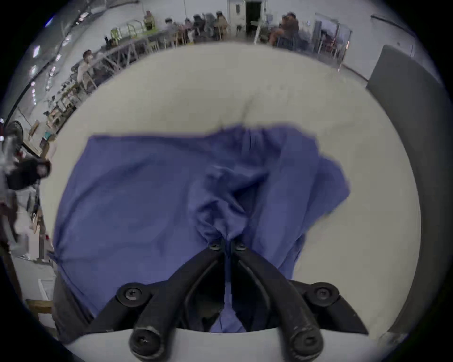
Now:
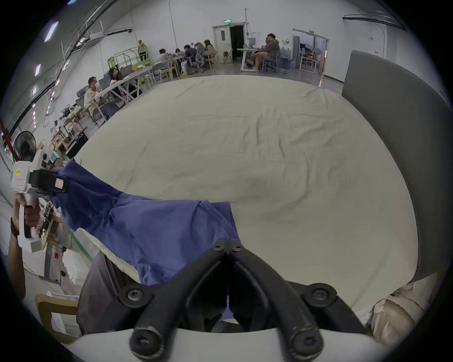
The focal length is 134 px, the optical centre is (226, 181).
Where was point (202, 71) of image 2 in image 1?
[211, 41]
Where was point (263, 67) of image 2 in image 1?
[278, 44]
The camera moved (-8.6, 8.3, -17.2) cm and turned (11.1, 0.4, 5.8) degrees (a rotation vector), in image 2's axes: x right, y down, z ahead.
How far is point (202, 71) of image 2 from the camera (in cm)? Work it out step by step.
Match in image 1: (211, 41)
Lens distortion: too large to triangulate
Estimated depth: about 351.1 cm
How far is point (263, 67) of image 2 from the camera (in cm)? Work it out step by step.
Match in image 1: (278, 44)
Lens distortion: too large to triangulate
Estimated depth: about 303.0 cm
